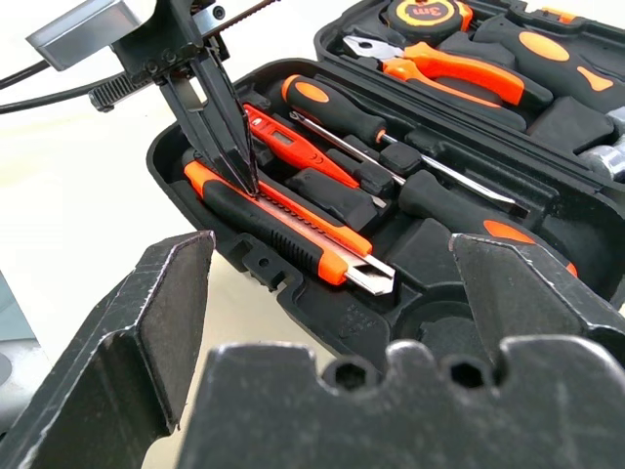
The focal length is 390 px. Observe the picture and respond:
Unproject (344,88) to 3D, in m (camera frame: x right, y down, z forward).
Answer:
(0.024, -0.098, 0.262)

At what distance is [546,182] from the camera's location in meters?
0.198

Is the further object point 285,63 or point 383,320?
point 285,63

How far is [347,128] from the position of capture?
0.245m

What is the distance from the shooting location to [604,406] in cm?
4.4

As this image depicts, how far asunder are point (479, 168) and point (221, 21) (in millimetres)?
153

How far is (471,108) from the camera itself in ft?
0.755

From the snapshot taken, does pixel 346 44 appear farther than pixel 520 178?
Yes

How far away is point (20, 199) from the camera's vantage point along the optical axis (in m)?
0.261

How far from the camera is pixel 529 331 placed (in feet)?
0.227

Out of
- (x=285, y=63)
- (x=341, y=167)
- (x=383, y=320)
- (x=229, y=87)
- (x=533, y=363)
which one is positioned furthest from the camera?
(x=285, y=63)

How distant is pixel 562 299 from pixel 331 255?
4.87 inches

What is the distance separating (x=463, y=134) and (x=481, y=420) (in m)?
0.203

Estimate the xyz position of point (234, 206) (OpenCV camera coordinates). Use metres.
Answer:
(-0.039, -0.014, 0.204)

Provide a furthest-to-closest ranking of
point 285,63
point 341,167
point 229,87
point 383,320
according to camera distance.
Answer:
point 285,63 → point 341,167 → point 229,87 → point 383,320

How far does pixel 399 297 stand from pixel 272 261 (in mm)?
61

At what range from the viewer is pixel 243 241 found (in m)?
0.195

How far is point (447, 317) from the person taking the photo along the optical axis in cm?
16.9

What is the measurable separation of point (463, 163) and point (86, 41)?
0.189 metres

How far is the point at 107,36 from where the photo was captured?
12.5 centimetres

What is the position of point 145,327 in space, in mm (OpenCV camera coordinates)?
(-26, 15, 61)

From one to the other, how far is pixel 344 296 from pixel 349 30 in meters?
0.227

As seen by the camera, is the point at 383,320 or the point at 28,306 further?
the point at 28,306
